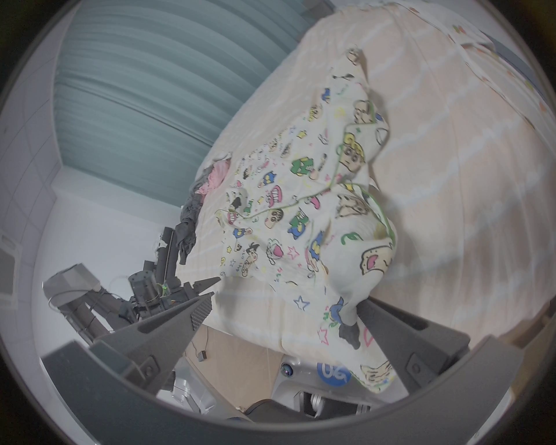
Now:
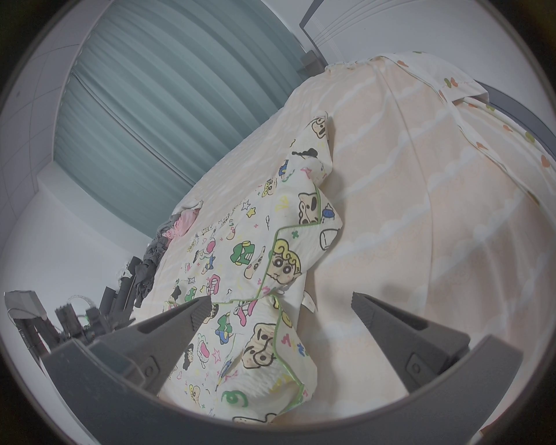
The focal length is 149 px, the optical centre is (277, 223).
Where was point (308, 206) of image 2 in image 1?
[364, 111]
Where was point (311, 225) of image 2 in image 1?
[369, 124]
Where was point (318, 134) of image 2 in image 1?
[353, 62]
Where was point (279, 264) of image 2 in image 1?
[349, 153]
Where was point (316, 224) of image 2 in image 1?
[372, 123]
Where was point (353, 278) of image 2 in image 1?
[405, 161]
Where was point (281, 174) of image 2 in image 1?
[325, 98]
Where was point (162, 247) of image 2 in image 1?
[198, 204]
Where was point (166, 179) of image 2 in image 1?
[184, 145]
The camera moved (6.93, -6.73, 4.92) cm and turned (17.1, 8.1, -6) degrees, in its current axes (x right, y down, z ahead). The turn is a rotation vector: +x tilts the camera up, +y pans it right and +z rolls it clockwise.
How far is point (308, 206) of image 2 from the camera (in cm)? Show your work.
Match in image 1: (364, 111)
Lens distortion: too large to triangulate
Depth ≈ 15.8 cm
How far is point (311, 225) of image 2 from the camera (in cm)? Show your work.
Match in image 1: (369, 124)
Lens distortion: too large to triangulate
Depth ≈ 15.4 cm
